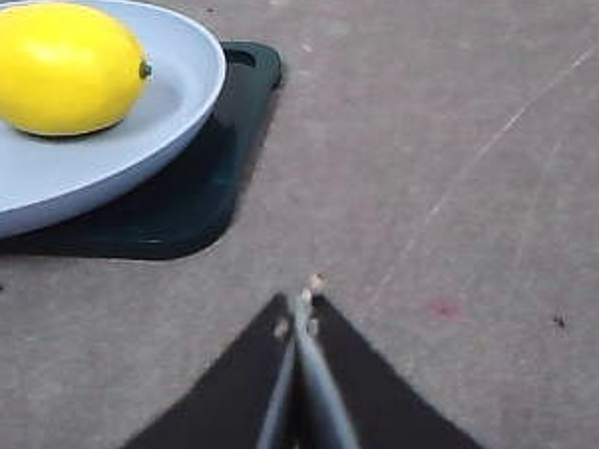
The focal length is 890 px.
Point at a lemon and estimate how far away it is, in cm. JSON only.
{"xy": [58, 68], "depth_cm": 36.1}
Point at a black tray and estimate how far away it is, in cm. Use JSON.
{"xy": [178, 211], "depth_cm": 35.0}
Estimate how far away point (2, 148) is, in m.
0.39
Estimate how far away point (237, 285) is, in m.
0.32
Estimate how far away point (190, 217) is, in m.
0.35
